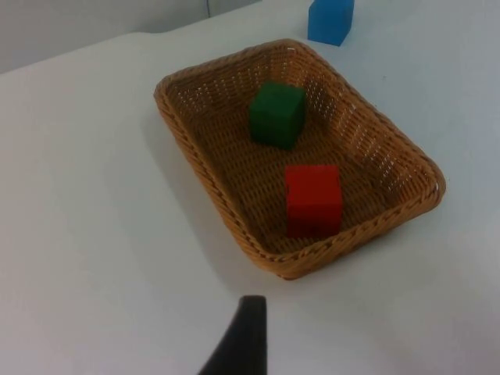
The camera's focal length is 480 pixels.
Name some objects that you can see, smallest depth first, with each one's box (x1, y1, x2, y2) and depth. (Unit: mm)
- red block: [285, 166, 342, 238], 424 mm
- brown wicker basket: [155, 40, 445, 280], 482 mm
- green block: [249, 82, 305, 150], 502 mm
- blue block: [308, 0, 355, 46], 656 mm

